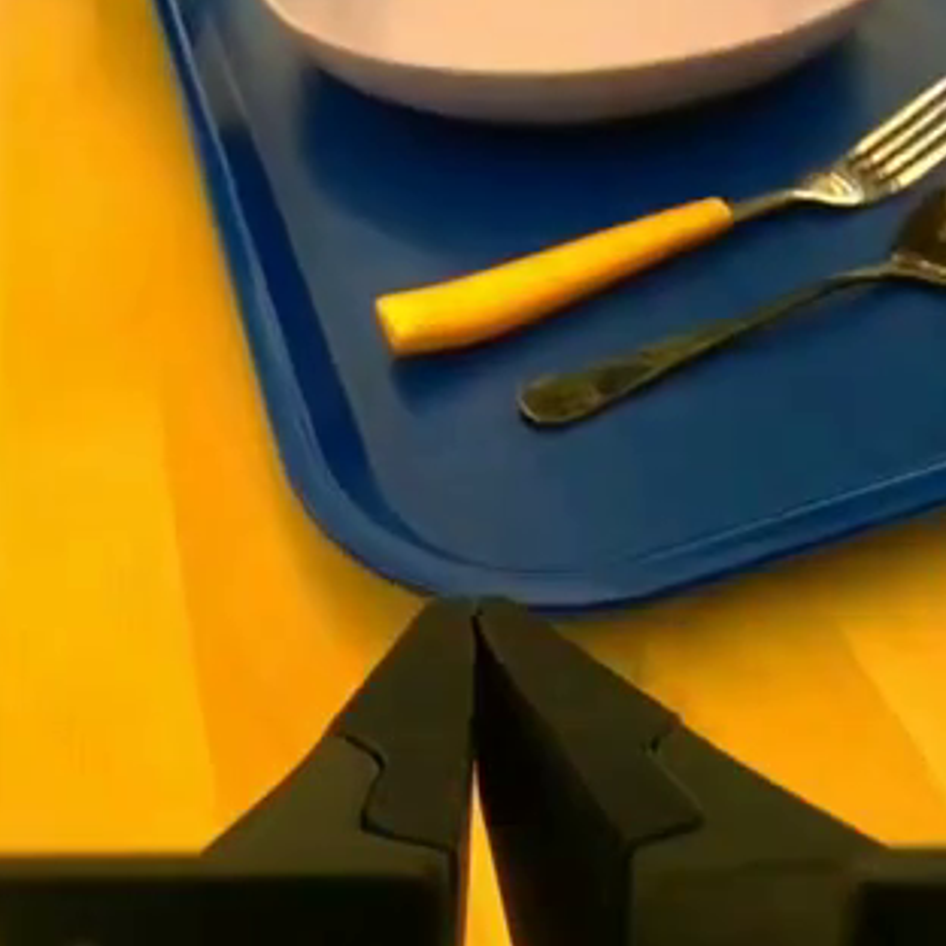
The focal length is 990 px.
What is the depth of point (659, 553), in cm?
22.4
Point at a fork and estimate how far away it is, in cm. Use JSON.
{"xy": [459, 313], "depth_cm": 26.8}
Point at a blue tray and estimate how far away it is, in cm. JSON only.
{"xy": [917, 395], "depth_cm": 24.9}
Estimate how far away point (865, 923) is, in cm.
3.8
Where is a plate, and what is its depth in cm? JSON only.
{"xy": [504, 28], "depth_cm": 38.0}
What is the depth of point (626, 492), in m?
0.24
